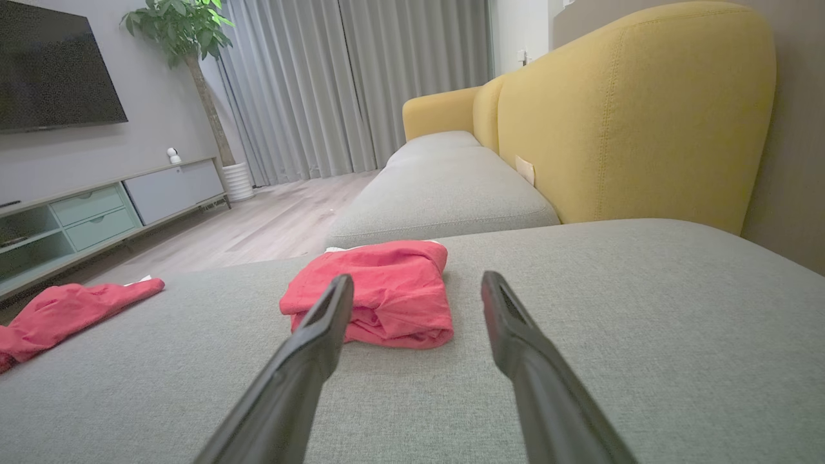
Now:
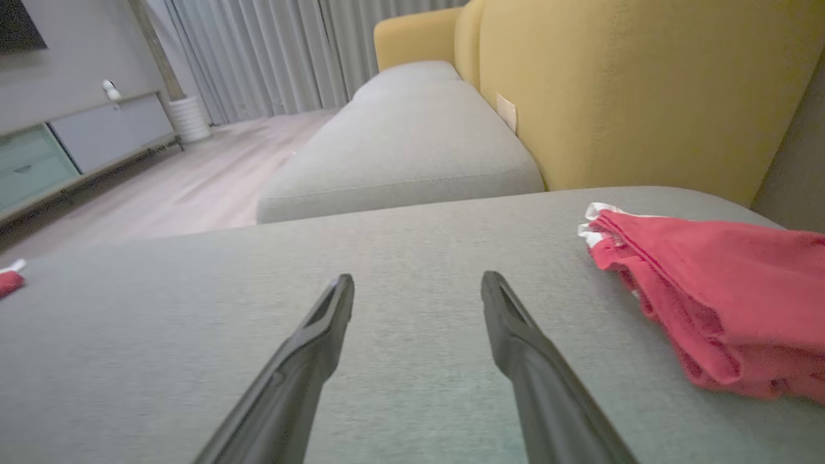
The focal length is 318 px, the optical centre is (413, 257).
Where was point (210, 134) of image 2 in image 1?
[253, 194]
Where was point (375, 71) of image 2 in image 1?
[402, 140]
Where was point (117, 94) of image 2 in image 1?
[178, 159]
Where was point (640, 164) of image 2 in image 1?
[638, 204]
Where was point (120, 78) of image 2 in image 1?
[182, 146]
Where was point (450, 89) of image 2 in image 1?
[474, 153]
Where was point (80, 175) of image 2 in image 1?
[142, 226]
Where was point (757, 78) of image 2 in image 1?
[723, 135]
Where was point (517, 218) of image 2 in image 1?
[543, 238]
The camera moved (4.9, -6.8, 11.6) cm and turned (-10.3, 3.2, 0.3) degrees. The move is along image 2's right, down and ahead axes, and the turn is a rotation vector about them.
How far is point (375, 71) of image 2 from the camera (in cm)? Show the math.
Match in image 1: (402, 140)
Lens distortion: small
With the camera's turn undone = (402, 140) rotated by (10.3, -3.2, -0.3) degrees = (381, 69)
Shift in x = 381 - 375 = 6 px, too small to triangulate
Depth by eye ≈ 335.5 cm
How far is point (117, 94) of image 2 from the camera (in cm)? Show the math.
Match in image 1: (178, 159)
Lens distortion: too large to triangulate
Depth by eye ≈ 245.3 cm
